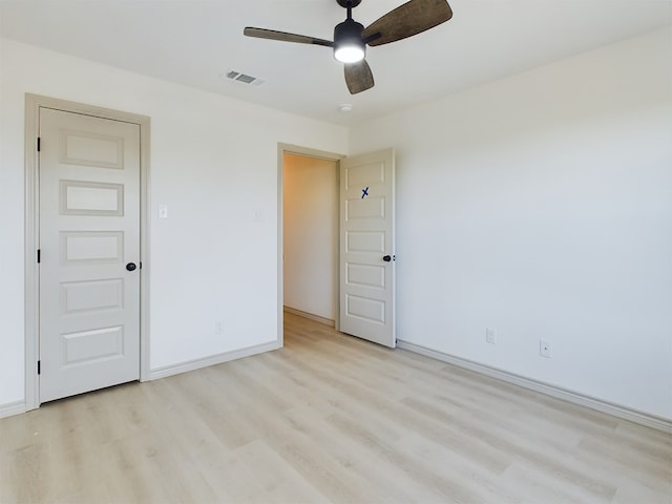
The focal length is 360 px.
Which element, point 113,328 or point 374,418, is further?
point 113,328

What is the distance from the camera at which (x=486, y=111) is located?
3.13 metres

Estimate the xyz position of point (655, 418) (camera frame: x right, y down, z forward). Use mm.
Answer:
(2057, 1071, 2312)

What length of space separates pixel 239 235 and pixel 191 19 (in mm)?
1866

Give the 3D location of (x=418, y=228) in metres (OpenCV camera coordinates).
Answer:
(0.85, -0.24, 3.70)

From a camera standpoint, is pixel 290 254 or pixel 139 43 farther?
pixel 290 254

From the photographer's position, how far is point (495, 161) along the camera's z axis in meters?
3.08

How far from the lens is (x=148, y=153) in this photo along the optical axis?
296 cm

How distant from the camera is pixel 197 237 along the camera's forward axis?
3.28 meters

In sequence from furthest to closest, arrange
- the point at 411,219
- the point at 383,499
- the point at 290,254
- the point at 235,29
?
the point at 290,254 → the point at 411,219 → the point at 235,29 → the point at 383,499

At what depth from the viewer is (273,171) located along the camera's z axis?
377 centimetres

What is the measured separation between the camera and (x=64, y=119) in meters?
2.61

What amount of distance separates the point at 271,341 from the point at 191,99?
2470 millimetres

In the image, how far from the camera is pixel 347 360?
3502 mm

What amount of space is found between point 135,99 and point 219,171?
86 centimetres

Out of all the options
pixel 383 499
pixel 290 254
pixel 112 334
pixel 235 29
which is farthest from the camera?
pixel 290 254

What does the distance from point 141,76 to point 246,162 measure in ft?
3.57

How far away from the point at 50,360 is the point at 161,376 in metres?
0.79

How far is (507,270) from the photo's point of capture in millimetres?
3018

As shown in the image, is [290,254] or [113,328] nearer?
[113,328]

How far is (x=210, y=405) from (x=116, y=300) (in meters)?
1.15

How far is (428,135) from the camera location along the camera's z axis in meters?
3.59

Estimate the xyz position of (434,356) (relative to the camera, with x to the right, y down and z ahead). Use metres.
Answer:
(0.98, 1.04, 3.57)
